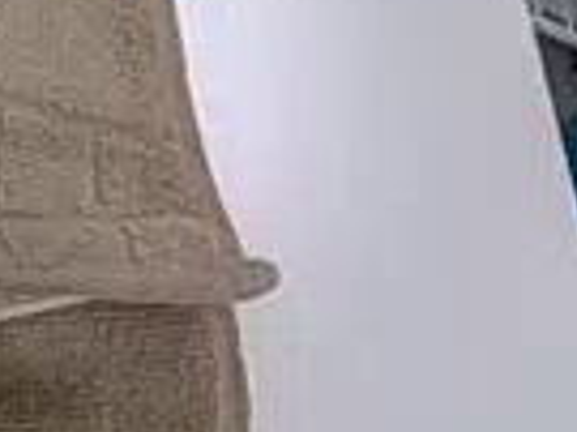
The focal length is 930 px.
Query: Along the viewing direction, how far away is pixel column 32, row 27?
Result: 24.9 cm.
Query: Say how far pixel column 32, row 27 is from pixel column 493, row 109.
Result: 22.2 cm.
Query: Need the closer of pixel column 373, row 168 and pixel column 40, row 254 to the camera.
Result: Pixel column 40, row 254.
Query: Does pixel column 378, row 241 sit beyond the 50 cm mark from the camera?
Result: No.
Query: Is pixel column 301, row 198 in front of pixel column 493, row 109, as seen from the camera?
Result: Yes.
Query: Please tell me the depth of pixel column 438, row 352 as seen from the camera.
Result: 32.5 cm.
